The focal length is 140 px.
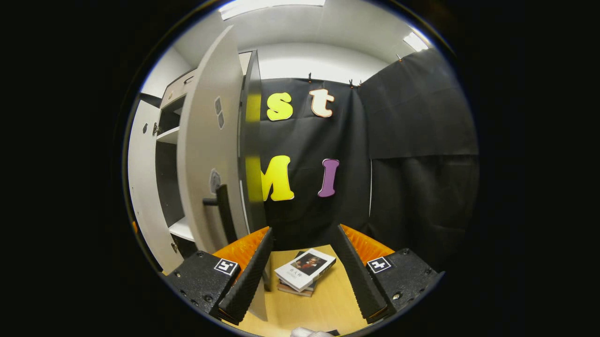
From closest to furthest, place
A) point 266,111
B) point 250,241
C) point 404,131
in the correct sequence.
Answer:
1. point 250,241
2. point 404,131
3. point 266,111

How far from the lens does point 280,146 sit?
0.860 m

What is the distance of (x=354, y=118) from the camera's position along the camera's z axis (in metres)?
0.918

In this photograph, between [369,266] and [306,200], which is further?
[306,200]

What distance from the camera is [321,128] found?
2.915 ft

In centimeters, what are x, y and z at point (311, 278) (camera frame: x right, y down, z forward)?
(4.2, 42.8, 40.2)

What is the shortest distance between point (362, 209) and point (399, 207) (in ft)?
1.081

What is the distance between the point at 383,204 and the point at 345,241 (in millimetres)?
936

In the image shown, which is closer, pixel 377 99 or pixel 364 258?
pixel 364 258

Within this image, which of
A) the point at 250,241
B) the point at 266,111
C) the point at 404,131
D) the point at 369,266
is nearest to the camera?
the point at 369,266

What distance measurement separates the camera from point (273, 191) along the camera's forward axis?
35.11 inches

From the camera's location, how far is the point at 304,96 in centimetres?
83.9

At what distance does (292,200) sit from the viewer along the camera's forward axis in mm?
923

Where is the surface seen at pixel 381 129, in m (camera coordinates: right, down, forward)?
(0.557, -0.389, 0.793)

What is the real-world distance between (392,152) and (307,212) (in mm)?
738

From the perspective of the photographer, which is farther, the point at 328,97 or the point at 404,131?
the point at 328,97

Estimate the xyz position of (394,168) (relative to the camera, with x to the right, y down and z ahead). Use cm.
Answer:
(60.2, -7.9, 74.6)

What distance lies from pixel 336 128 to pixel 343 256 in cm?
96.3

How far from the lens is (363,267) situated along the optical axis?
6.8 cm

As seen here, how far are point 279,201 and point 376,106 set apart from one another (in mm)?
1038

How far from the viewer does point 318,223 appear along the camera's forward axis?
988 millimetres

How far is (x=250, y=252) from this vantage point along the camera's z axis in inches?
3.74

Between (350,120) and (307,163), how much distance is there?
1.682 feet
